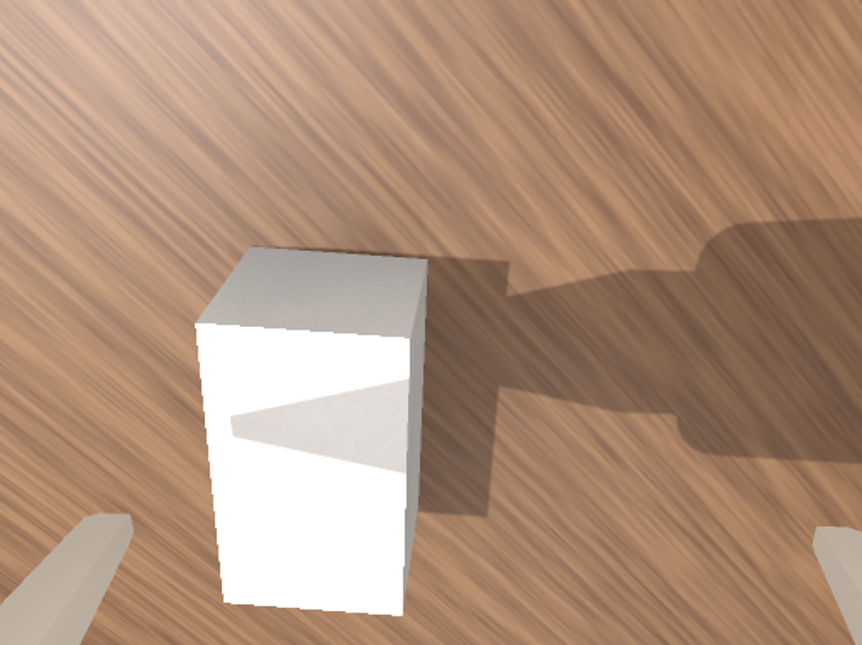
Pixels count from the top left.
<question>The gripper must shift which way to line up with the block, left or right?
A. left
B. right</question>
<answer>A. left</answer>
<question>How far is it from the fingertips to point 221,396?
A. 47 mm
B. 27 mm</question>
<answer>A. 47 mm</answer>
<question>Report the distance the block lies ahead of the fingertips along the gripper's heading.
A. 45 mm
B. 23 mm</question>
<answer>B. 23 mm</answer>
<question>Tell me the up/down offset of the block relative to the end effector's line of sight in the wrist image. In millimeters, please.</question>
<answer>up 1 mm</answer>
